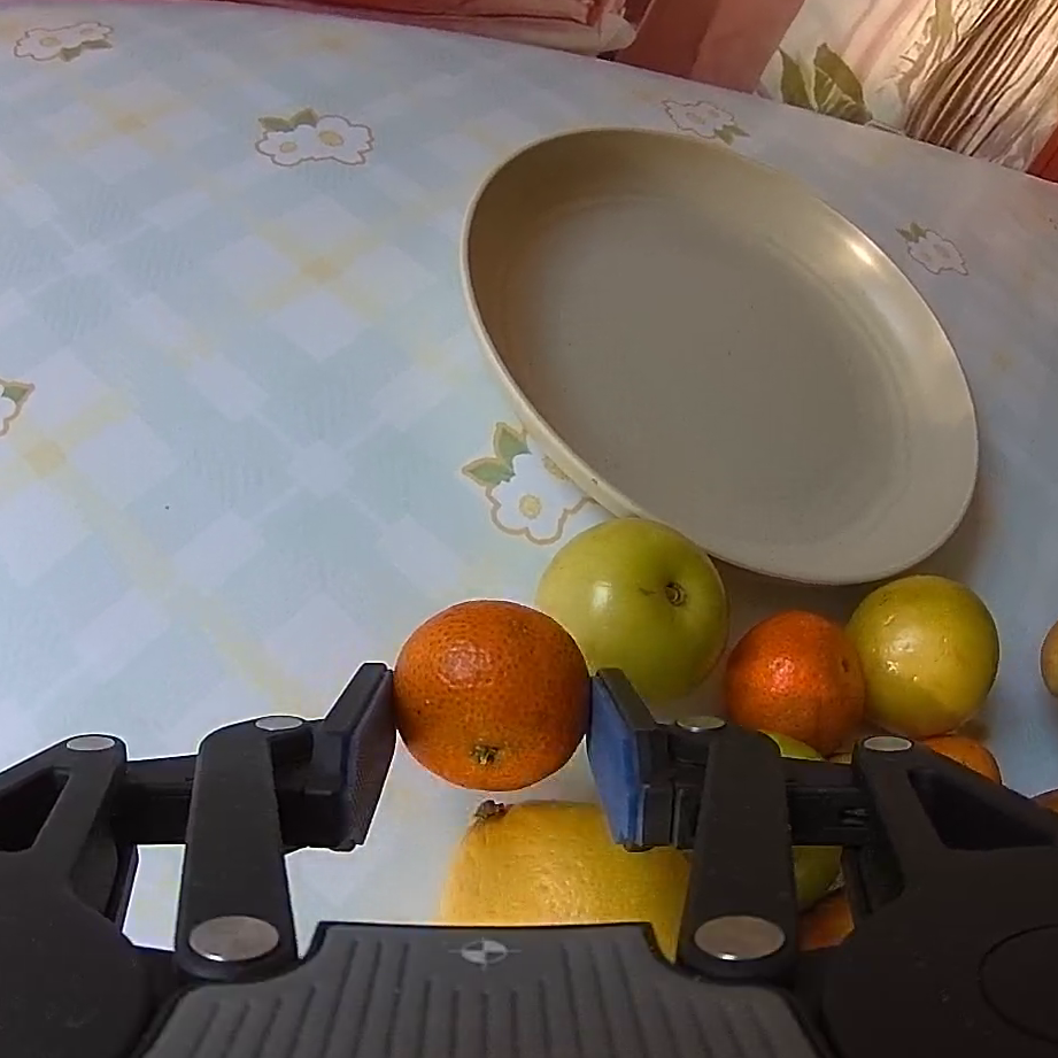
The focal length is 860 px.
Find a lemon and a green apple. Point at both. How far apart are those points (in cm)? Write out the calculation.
Lemon: at (532, 863), depth ≈ 14.3 cm
Green apple: at (640, 599), depth ≈ 18.3 cm
Difference across the image ≈ 4.9 cm
Depth difference = 18.3 - 14.3 = 4.0 cm
Total distance = sqrt(difference across the image^2 + depth difference^2) = sqrt(4.9^2 + 4.0^2) = 6.3 cm
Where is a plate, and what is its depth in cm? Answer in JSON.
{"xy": [717, 355], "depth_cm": 28.8}
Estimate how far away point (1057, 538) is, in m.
0.30
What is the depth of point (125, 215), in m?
0.26
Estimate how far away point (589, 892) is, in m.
0.14
